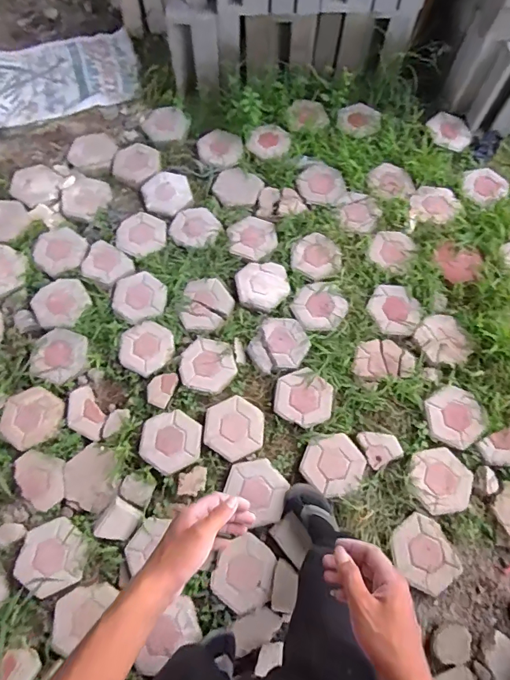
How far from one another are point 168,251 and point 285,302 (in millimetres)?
521

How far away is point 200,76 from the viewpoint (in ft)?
6.177

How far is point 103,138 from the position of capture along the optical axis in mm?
1960

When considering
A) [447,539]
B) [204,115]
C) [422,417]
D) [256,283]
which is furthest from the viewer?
[204,115]

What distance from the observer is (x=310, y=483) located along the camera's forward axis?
1.363 meters

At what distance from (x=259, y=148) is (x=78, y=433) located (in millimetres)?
1397

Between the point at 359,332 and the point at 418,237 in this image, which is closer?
the point at 359,332

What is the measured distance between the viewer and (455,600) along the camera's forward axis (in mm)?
1248

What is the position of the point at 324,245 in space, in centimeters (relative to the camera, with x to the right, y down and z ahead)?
(27.5, -37.6, 166.5)

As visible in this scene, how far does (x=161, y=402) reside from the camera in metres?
1.487

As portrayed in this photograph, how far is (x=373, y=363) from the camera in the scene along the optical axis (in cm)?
150.8

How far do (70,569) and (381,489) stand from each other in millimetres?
1007

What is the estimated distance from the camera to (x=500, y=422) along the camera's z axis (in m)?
1.415

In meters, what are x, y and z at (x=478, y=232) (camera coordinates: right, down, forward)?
(0.884, -0.426, 1.655)

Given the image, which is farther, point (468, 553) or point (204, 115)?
point (204, 115)

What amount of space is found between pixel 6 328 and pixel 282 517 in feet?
3.954

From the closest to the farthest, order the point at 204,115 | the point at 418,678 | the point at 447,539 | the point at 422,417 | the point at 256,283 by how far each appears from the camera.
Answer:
the point at 418,678 < the point at 447,539 < the point at 422,417 < the point at 256,283 < the point at 204,115

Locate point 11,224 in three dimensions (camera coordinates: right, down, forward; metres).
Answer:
(-1.007, -0.476, 1.728)

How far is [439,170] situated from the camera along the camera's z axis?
5.706 ft

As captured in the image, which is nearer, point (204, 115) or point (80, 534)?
point (80, 534)

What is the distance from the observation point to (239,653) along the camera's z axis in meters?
1.190

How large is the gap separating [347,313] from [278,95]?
1.087 m

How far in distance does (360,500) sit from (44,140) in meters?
2.081
